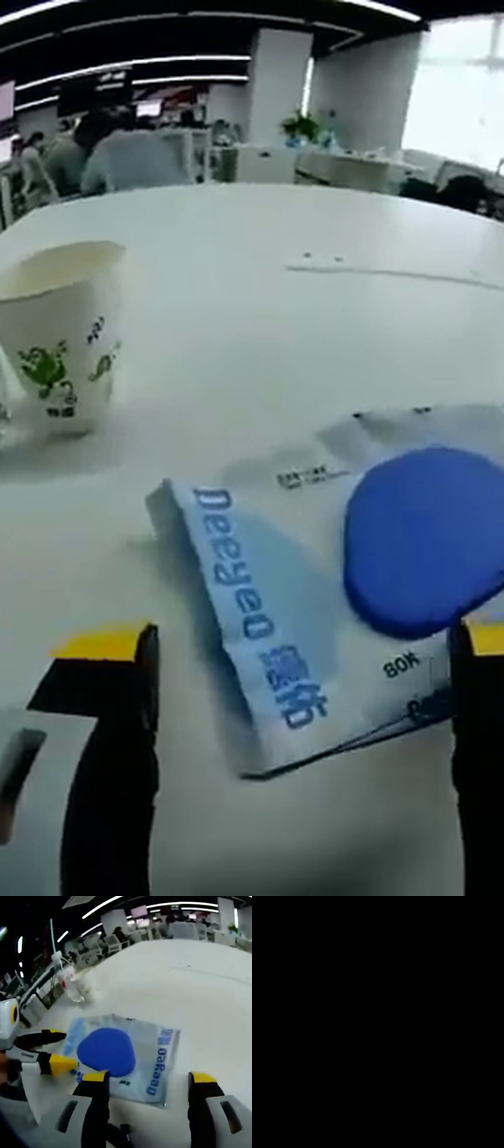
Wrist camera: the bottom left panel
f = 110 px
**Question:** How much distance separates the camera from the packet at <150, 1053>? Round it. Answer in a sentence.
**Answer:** The photo places the packet at <150, 1053> at a depth of 13 cm.

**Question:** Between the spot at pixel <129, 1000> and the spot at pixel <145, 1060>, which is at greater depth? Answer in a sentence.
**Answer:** In terms of distance to the camera, between the spot at pixel <129, 1000> and the spot at pixel <145, 1060> the larger belongs to the spot at pixel <129, 1000>.

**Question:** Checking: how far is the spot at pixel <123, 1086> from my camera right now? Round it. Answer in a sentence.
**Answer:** In camera coordinates, the spot at pixel <123, 1086> has a depth of 12 cm.

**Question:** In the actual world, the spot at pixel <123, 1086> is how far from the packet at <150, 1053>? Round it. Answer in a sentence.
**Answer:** The Euclidean distance from the spot at pixel <123, 1086> to the packet at <150, 1053> measures 5 cm.

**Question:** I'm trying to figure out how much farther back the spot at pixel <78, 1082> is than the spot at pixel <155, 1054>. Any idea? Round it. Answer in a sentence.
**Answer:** Seen from the camera, the spot at pixel <78, 1082> lies further off than the spot at pixel <155, 1054> by about 3 cm.

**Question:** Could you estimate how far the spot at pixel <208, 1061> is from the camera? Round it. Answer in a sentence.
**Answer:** The distance from the camera to the spot at pixel <208, 1061> is 11 cm.

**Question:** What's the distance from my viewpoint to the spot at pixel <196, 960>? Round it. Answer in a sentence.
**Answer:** The camera is separated from the spot at pixel <196, 960> by 29 cm.

